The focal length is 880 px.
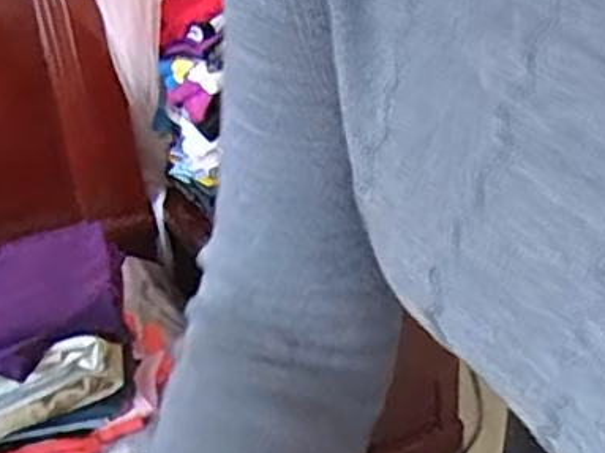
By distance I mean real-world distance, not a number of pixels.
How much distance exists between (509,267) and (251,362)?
131 mm

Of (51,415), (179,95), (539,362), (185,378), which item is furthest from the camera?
(179,95)

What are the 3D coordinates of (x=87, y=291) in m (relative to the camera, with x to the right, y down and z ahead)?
(-0.241, 0.073, 0.988)

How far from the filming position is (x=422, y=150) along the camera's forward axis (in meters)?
0.27

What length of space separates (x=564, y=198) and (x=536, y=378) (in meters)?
0.06

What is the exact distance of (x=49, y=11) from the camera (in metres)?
1.18

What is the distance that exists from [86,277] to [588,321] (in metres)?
0.82

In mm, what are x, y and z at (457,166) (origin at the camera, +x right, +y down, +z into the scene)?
(46, -18, 261)

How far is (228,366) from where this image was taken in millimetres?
353

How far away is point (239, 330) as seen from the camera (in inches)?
14.11

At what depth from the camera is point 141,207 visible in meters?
1.33

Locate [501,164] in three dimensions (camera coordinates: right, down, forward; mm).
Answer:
(56, -17, 249)

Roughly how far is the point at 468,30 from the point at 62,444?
0.87 m

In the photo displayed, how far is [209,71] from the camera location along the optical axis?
1.18 metres

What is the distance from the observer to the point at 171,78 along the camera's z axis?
122.2 cm

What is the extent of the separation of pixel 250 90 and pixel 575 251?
0.455 ft

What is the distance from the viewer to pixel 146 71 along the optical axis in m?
1.24

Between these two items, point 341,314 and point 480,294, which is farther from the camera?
point 341,314

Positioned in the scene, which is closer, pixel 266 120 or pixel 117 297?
pixel 266 120

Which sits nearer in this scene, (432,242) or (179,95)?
(432,242)

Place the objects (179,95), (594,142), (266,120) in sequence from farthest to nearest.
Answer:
(179,95) > (266,120) > (594,142)

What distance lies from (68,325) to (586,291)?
2.616 feet

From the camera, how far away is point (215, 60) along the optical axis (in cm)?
116.2
